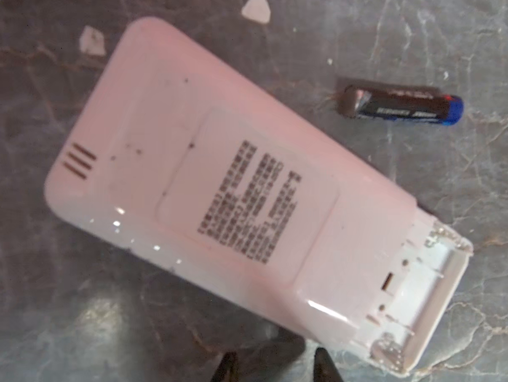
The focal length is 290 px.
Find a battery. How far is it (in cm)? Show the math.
Pixel: (407, 105)
Edges: (340, 99), (463, 109)
Apparent span = √((463 - 340)² + (109 - 99)²) = 123 px
Real span ≈ 4.4 cm
Distance from the camera = focal length · real span / apparent span = 290 · 4.4 / 123 = 10.4 cm
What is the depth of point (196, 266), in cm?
7.7
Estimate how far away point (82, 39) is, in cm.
7.9
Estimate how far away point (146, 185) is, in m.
0.071
